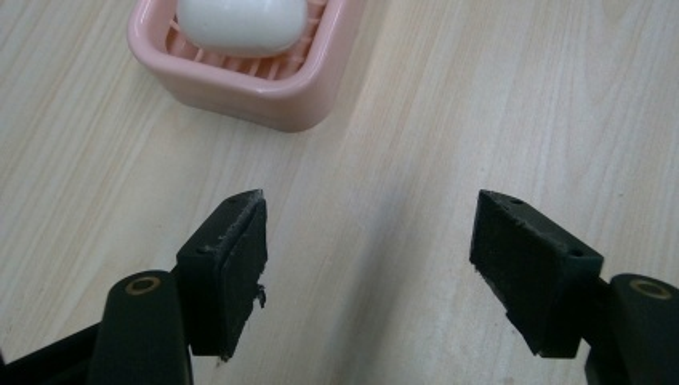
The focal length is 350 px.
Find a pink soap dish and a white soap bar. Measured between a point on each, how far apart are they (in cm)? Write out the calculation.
Pink soap dish: at (276, 92), depth ≈ 13.2 cm
White soap bar: at (241, 28), depth ≈ 12.7 cm
Difference across the image ≈ 2.6 cm
Depth difference = 13.2 - 12.7 = 0.5 cm
Straight-line distance = √(difference across the image² + depth difference²) = √(2.6² + 0.5²) = 2.6 cm
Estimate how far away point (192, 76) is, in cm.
13.6
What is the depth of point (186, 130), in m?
0.166
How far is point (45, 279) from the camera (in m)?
0.156
